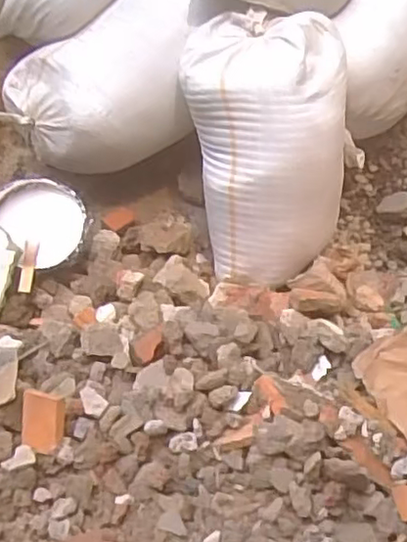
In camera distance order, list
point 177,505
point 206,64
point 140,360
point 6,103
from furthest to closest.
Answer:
point 6,103 > point 206,64 > point 140,360 > point 177,505

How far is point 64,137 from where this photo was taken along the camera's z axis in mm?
1170

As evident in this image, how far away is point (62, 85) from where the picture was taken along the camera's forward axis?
3.779 ft

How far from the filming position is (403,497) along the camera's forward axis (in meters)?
0.825

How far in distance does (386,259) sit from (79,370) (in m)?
0.674

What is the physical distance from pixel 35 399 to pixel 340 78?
0.732 metres

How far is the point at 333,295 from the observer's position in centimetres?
107.6

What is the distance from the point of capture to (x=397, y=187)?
1360 mm

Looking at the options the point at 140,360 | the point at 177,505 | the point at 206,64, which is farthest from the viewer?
the point at 206,64

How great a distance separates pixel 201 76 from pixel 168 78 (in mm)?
104

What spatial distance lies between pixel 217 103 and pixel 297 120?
139 mm

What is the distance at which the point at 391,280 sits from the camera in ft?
4.045

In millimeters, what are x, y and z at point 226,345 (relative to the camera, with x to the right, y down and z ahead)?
(35, 109, 919)

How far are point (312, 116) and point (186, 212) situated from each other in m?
0.431

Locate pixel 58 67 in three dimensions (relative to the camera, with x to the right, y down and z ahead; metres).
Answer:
(-0.269, -0.379, 1.155)

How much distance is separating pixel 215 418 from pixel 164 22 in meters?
0.726

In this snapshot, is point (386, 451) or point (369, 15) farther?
point (369, 15)

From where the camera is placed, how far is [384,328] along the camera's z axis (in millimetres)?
1099

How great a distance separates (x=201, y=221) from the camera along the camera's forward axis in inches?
53.37

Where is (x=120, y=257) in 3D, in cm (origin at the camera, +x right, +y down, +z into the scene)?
(-16.4, -2.8, 125.5)

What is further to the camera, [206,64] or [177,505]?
[206,64]

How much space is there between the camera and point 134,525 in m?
0.817

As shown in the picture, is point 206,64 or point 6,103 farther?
point 6,103
